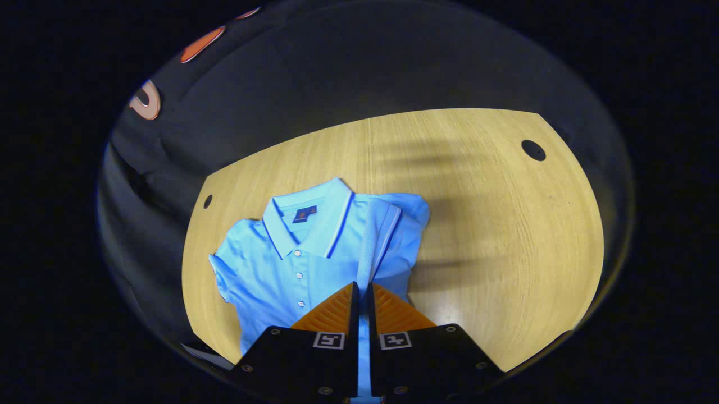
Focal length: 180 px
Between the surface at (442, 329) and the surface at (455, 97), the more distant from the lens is the surface at (455, 97).
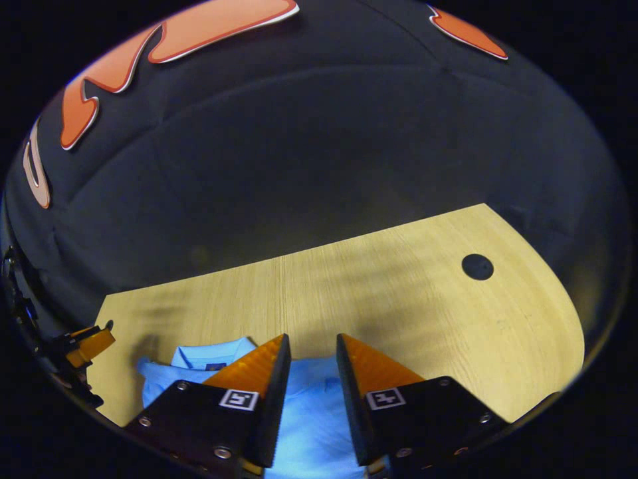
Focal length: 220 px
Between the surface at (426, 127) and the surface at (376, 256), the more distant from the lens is the surface at (376, 256).
